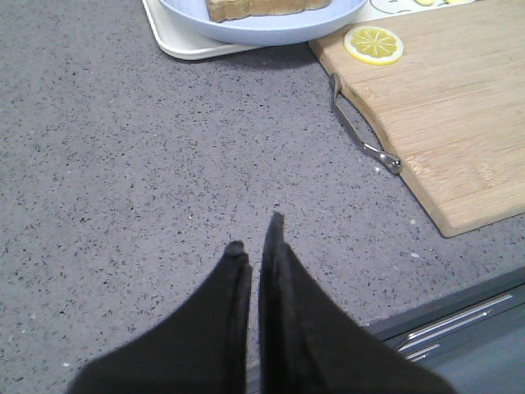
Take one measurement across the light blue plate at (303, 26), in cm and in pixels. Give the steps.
Physical size ~ 15.4 cm
Opposite edges: (181, 22), (348, 22)
Size in the image = 348 - 181 = 167 px
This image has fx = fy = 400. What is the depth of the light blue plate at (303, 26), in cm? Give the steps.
Distance from the camera = focal length * physical size / size in the image = 400 * 15.4 / 167 = 36.9 cm
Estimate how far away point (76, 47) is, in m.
0.40
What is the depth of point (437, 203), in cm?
28.6
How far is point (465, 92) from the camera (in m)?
0.36
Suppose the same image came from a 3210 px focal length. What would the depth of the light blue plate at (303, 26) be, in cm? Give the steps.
Distance from the camera = focal length * physical size / size in the image = 3210 * 15.4 / 167 = 296.0 cm
